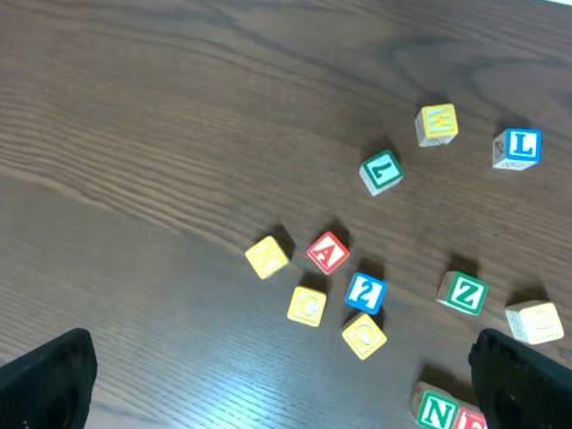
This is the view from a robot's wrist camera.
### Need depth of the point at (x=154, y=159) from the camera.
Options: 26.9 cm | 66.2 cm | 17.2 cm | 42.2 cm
42.2 cm

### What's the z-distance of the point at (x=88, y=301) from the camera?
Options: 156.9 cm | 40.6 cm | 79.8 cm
40.6 cm

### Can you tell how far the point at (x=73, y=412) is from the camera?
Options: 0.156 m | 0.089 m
0.089 m

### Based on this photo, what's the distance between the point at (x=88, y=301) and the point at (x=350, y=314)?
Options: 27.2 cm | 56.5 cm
27.2 cm

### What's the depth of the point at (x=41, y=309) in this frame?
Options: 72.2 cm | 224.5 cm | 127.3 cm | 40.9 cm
40.9 cm

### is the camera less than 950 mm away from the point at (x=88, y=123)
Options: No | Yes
Yes

